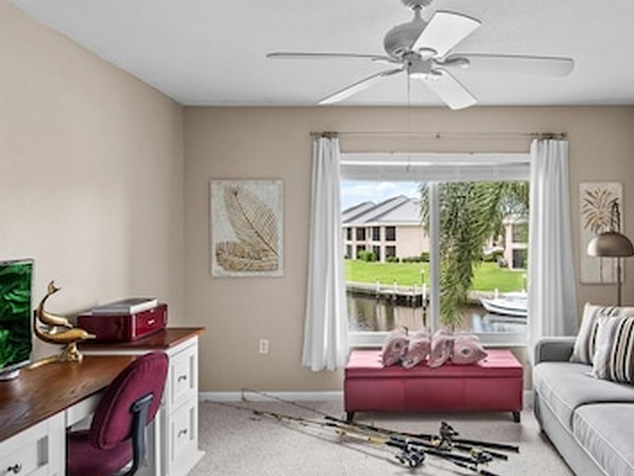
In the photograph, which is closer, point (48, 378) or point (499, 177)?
point (48, 378)

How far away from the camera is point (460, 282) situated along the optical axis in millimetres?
5206

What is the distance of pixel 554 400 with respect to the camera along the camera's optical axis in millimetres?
3539

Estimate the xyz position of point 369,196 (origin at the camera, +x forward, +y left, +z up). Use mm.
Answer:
(5243, -468, 359)

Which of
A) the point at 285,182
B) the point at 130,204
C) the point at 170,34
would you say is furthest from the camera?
the point at 285,182

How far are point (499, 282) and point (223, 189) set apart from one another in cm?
247

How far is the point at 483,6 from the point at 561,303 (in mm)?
2902

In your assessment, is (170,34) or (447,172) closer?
(170,34)

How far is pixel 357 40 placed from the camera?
3.24m

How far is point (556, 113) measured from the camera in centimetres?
486

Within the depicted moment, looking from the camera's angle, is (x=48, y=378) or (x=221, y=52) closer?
(x=48, y=378)

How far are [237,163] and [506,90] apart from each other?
7.43ft

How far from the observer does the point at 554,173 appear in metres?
4.78

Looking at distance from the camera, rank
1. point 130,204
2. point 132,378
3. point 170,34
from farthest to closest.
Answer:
point 130,204
point 170,34
point 132,378

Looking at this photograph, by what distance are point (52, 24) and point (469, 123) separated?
311 cm

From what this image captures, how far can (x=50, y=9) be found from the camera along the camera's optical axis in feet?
9.99

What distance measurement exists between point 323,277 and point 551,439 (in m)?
2.14

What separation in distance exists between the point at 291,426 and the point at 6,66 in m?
2.87

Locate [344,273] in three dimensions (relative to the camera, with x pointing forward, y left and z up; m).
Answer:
(5.12, -0.25, -0.29)

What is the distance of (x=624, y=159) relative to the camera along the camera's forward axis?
4.79 m

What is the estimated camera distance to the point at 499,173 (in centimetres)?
499

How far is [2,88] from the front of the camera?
9.76ft

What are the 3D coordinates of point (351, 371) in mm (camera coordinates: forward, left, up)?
(4486, -270, -966)
